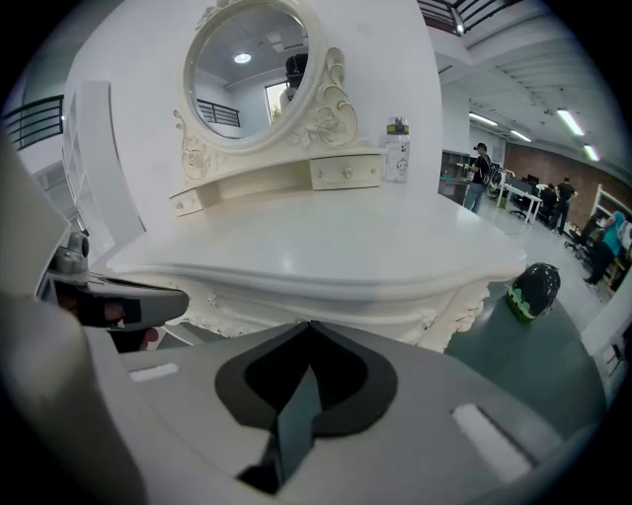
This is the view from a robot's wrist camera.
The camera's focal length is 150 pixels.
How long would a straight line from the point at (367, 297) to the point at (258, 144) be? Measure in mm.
approx 505 millimeters
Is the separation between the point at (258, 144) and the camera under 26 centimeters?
No.
